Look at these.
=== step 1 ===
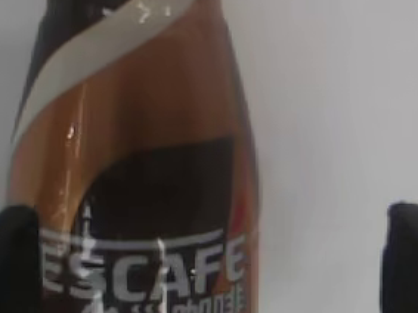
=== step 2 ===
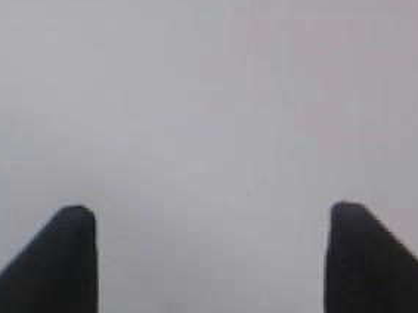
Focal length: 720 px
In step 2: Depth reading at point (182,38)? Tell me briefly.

30.8 centimetres or so.

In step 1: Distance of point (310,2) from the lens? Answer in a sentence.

I'd say 19.7 centimetres.

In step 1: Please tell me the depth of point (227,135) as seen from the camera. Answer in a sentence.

It's roughly 15.0 centimetres from the lens.

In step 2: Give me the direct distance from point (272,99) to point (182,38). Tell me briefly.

Straight line: 4.7 centimetres.

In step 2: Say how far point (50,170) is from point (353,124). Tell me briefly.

About 13.0 centimetres apart.

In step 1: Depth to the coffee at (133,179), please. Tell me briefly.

14.2 centimetres, roughly.

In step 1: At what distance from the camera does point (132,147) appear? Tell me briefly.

Around 14.1 centimetres.

